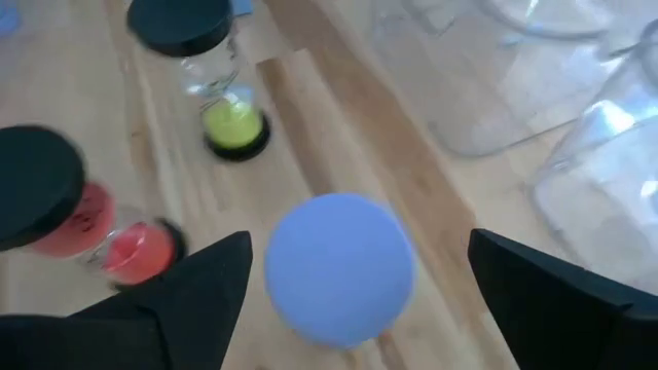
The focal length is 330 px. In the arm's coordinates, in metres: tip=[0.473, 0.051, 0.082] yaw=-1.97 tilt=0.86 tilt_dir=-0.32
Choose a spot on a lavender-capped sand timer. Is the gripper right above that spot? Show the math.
Lavender-capped sand timer: pixel (340, 267)
Going straight down, the gripper lands at: (367, 241)
Error right in the picture: about -0.008 m
Error up in the picture: about -0.011 m
Picture right, in the arm's axes = (cos(yaw), sin(yaw)) = (cos(-1.97), sin(-1.97)) = (-0.389, -0.921)
Picture up, in the arm's axes = (-sin(yaw), cos(yaw)) = (0.921, -0.389)
Move = error right * picture right + error up * picture up = -0.008 * (-0.389, -0.921) + (-0.011) * (0.921, -0.389) = (-0.007, 0.012) m
Goal = tip + move = (0.473, 0.051) + (-0.007, 0.012) = (0.466, 0.063) m
Distance to move = sqrt((-0.007)^2 + 0.012^2) = 0.014 m
Lined up (within 0.02 m)? 0.014 < 0.02, so yes
